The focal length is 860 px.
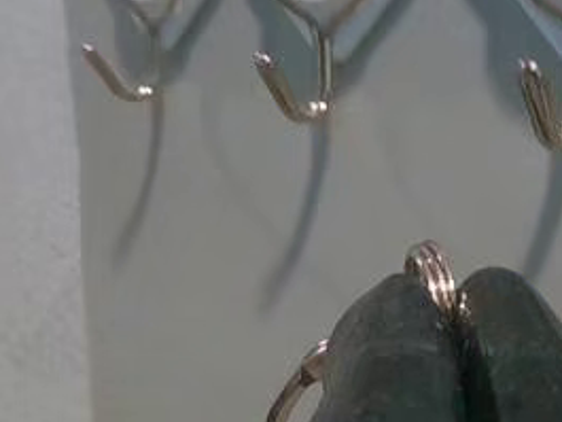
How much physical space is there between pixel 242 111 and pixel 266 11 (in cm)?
2.4

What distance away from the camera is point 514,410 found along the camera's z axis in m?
0.067

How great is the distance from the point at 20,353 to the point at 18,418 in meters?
0.029

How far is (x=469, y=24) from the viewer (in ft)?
0.515

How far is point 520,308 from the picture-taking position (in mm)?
84

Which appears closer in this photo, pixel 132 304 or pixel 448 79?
pixel 448 79

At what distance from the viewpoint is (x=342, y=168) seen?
0.185 m

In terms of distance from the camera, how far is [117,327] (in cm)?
26.4

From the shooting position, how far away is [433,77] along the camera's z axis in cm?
16.4

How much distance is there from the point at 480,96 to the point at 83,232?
0.153 meters

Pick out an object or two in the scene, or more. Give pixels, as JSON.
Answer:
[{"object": "key ring", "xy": [429, 270]}]

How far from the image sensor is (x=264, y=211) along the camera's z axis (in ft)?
0.672

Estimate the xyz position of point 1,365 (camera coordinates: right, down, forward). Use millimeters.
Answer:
(-105, 59, 338)

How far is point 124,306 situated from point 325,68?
0.110 m

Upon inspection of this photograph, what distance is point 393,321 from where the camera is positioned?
8.3cm

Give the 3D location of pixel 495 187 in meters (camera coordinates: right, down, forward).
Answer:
(0.040, -0.004, 0.158)

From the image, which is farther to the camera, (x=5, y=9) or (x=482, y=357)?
(x=5, y=9)

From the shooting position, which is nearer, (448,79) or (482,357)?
(482,357)
